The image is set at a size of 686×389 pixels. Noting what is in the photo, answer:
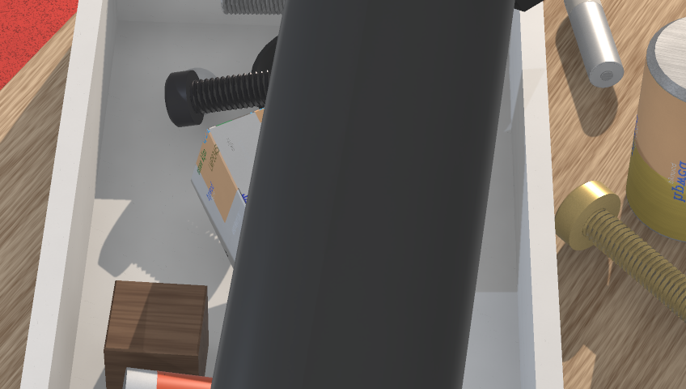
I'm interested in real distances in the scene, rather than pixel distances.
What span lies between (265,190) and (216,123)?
78.9 cm

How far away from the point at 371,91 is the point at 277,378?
0.08 m

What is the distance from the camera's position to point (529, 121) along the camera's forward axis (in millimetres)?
1290

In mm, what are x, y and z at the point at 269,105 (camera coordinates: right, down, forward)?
(-19, -23, 619)

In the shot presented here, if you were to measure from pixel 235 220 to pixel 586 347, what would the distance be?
199 mm

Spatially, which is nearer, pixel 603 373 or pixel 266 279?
pixel 266 279

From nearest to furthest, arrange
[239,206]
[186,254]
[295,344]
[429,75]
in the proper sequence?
[295,344], [429,75], [239,206], [186,254]

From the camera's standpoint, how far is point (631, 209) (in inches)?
52.96

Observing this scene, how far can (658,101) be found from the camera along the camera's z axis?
1.27m

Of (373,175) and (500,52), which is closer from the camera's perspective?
(373,175)

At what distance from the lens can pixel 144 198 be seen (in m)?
1.34

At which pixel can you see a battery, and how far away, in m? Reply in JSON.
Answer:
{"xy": [594, 42], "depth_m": 1.418}

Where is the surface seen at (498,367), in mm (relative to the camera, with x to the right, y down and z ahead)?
(81, 90, 1264)

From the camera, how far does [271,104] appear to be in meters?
0.62

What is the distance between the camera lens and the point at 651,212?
4.352 ft

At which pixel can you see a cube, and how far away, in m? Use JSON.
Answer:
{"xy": [156, 330], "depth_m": 1.213}

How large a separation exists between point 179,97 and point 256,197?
2.432 feet

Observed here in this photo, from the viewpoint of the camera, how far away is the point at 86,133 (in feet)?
4.22

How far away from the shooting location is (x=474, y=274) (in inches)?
23.83
